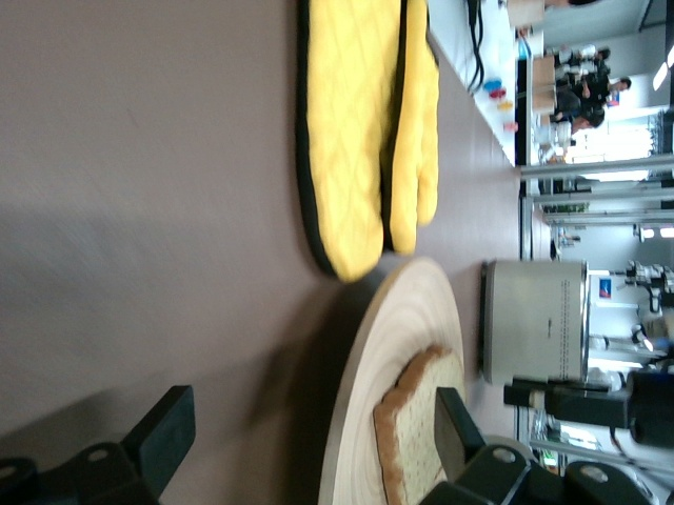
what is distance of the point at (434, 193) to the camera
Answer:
42.1 centimetres
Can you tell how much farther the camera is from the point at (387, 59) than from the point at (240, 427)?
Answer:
11.2 centimetres
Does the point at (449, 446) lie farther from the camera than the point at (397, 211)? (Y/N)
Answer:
N
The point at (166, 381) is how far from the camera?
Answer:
16.7 centimetres
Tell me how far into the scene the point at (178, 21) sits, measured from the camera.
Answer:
16.9 centimetres
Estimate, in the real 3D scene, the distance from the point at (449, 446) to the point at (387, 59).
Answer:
28.6 centimetres
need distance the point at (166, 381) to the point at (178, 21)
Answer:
15.0 centimetres
